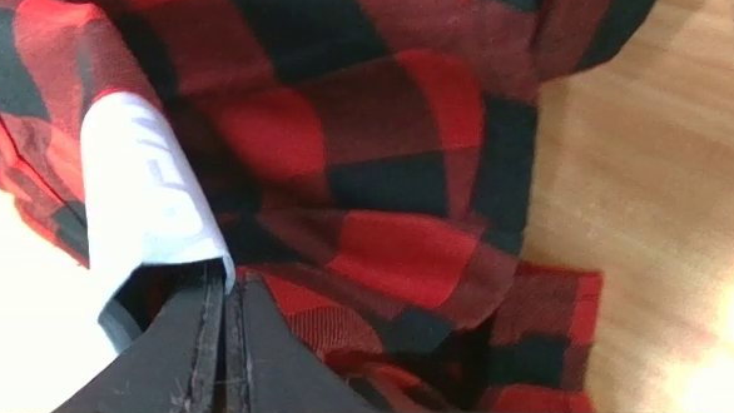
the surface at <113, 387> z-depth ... 0.087 meters
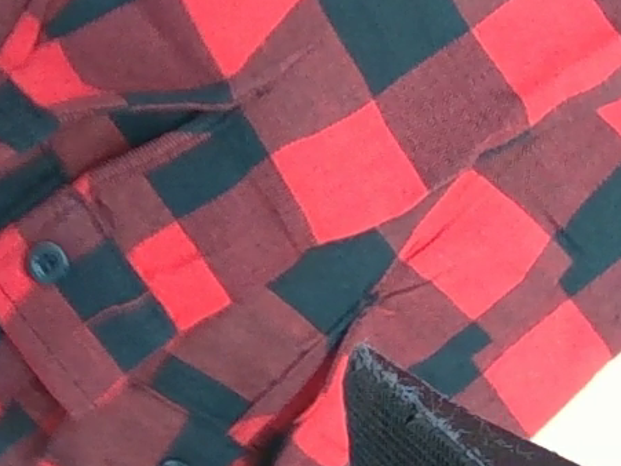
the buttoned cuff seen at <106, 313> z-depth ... 0.274 meters
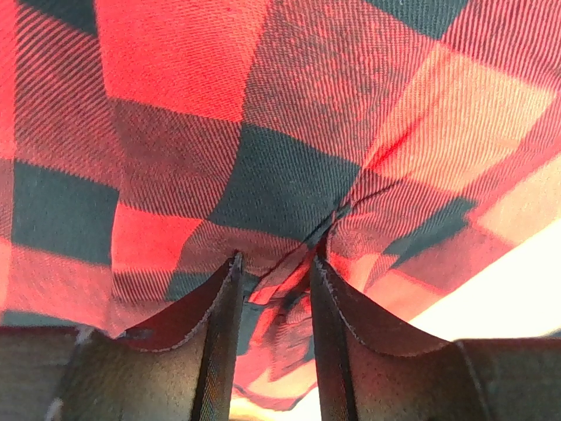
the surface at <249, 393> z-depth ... 0.216 meters
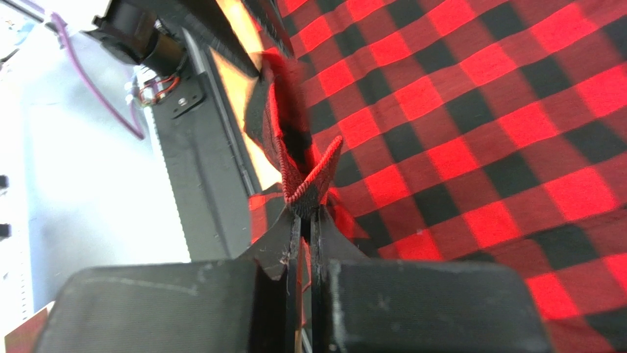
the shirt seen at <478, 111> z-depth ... 0.344 meters
